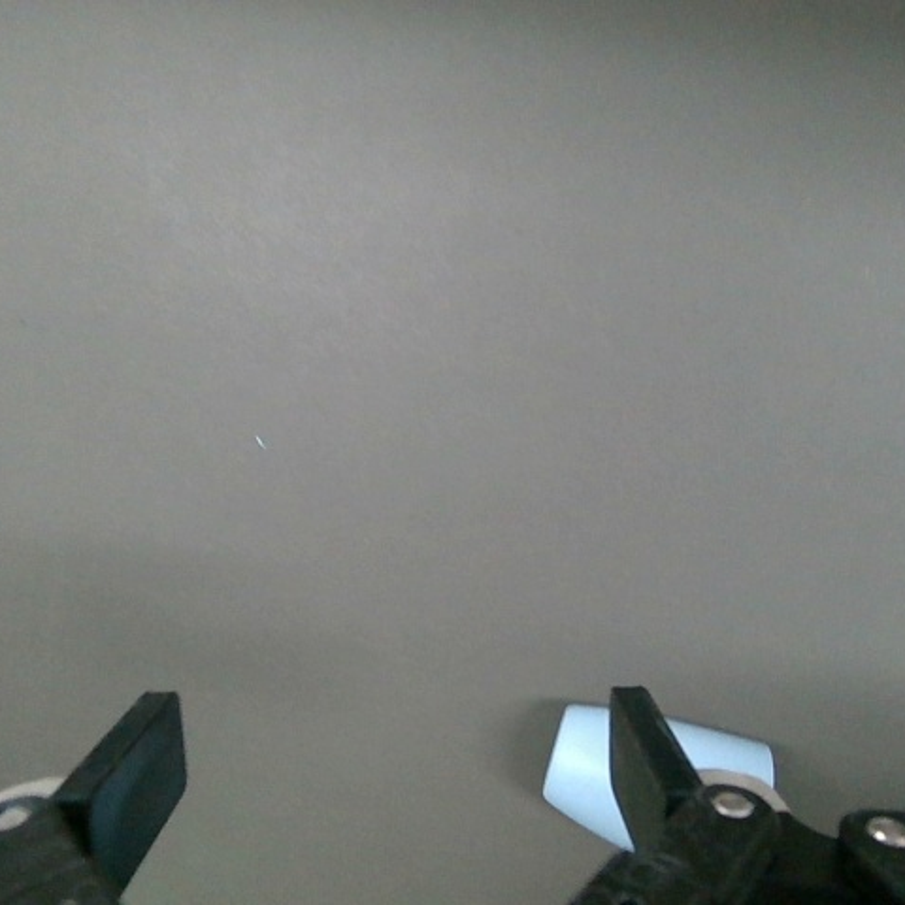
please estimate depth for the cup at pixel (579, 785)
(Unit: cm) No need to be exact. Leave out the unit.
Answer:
37
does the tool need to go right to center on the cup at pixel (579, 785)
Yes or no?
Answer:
yes
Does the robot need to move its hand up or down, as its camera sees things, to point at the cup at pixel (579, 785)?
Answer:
down
